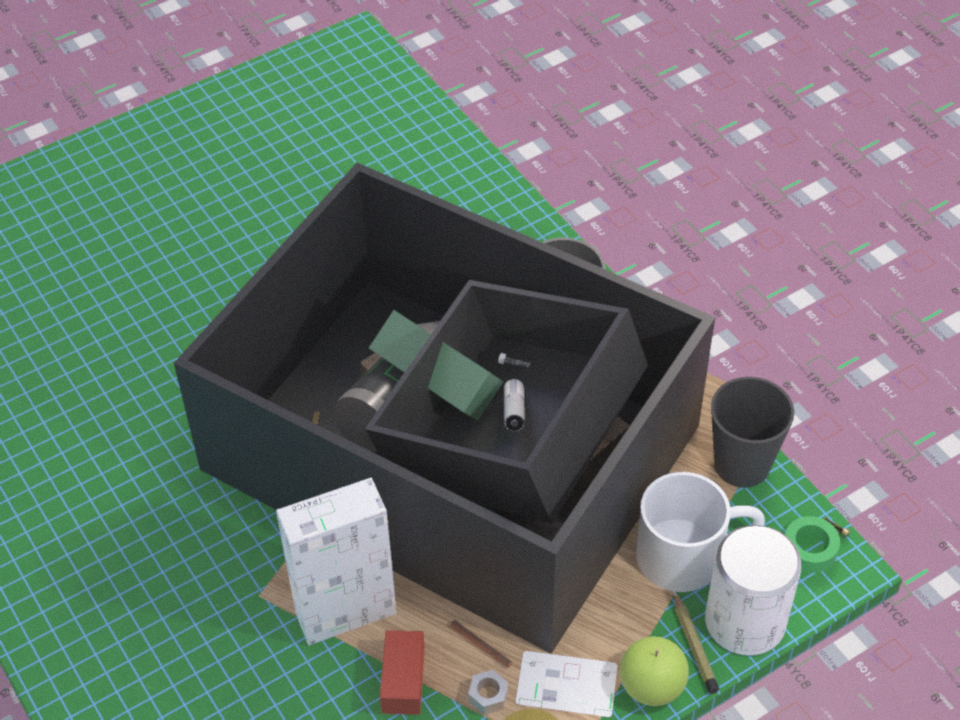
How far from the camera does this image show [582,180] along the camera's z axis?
311.0 cm

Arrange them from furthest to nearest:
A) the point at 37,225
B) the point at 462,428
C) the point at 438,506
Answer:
the point at 37,225
the point at 462,428
the point at 438,506

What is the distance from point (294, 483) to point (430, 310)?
299 mm

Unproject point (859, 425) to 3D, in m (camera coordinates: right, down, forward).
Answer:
(0.621, 0.107, 2.753)

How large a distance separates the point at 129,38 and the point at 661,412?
7.069 feet

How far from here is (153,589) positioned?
5.192 ft

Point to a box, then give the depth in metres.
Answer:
[402,672], 1.489 metres

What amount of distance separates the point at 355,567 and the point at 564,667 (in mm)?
215

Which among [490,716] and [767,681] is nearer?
[490,716]

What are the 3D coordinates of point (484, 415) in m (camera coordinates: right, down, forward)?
(0.004, 0.052, 1.576)

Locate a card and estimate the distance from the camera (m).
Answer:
[567, 684], 1.514 m

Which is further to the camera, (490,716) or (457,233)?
(457,233)

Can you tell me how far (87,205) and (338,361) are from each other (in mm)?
375

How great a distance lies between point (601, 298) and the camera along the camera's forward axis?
5.307ft

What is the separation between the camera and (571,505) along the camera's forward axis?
1631 mm

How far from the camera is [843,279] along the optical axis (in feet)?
9.68

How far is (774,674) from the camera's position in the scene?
2.47 m

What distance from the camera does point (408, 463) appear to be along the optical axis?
4.971 ft

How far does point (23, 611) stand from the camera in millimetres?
1569
